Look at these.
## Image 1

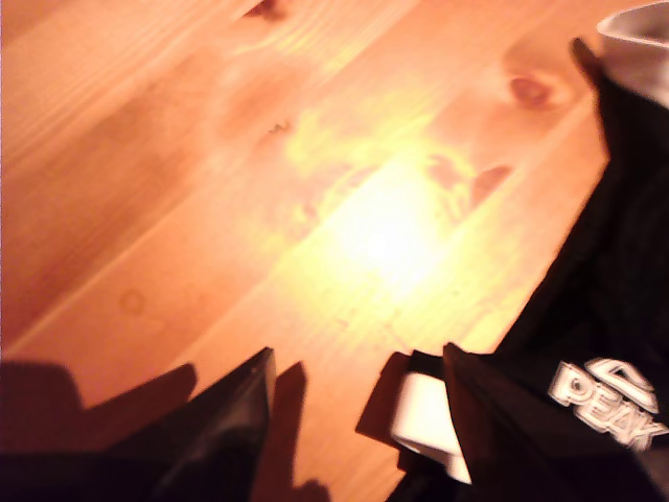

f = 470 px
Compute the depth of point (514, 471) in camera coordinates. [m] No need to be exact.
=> 0.09
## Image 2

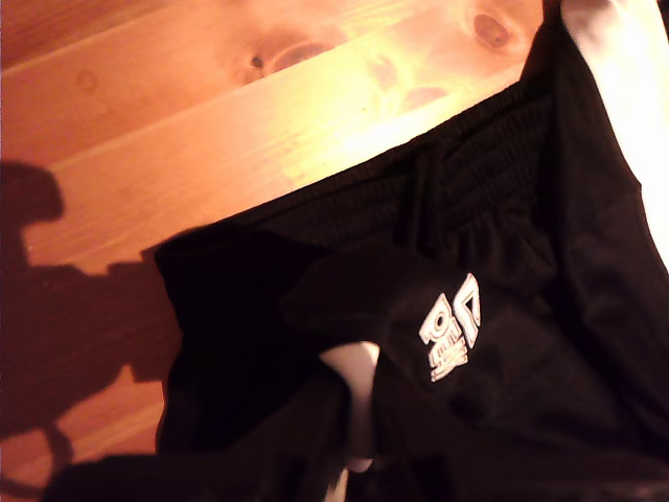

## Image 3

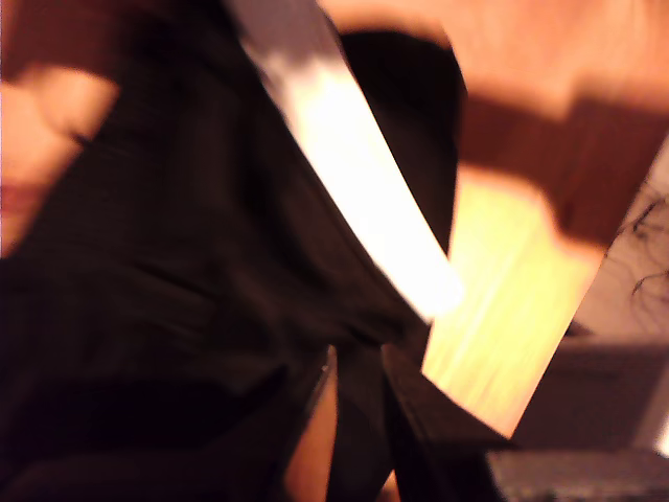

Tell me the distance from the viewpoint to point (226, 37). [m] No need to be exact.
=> 0.27
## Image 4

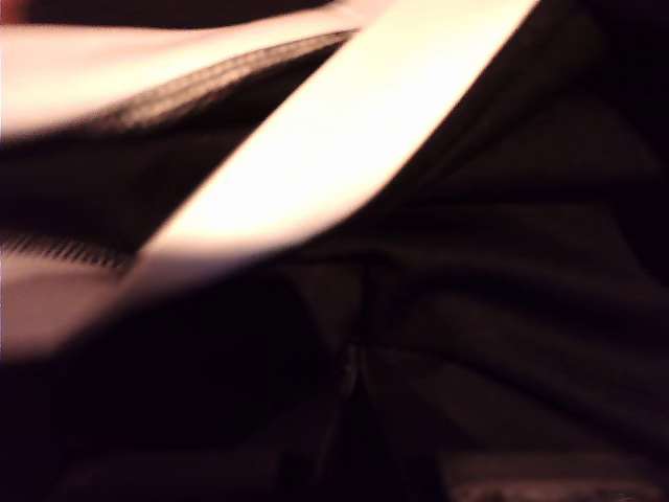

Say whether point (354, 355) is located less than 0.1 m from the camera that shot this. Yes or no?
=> no
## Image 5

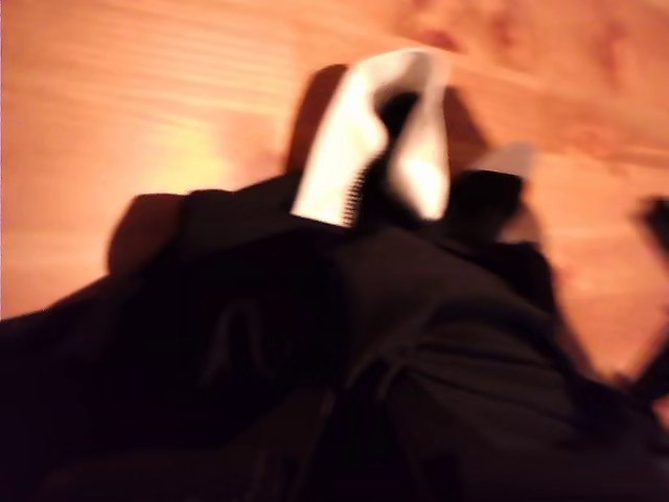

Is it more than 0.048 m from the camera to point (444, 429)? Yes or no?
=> yes
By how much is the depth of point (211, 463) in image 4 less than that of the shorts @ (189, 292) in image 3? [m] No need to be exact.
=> 0.19
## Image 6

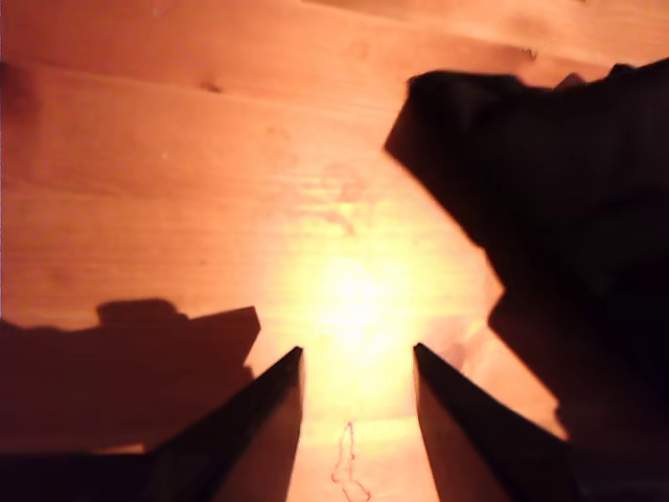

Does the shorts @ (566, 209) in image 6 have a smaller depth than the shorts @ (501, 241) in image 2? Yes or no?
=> yes
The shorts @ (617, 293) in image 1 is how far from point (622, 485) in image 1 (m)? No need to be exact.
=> 0.19
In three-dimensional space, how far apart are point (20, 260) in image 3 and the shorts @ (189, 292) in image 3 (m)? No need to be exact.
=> 0.08
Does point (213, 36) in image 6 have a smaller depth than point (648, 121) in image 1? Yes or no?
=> yes
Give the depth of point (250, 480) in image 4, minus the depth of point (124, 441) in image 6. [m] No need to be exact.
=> -0.13
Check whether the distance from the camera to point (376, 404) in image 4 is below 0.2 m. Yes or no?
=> yes
